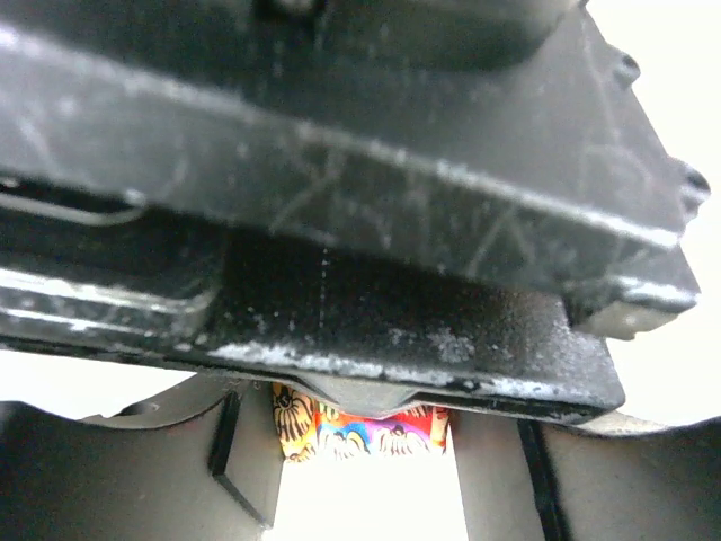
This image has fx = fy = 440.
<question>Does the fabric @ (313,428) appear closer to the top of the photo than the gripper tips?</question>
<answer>no</answer>
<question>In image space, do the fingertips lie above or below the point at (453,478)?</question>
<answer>above</answer>
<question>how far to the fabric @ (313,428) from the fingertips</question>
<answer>4.0 centimeters</answer>
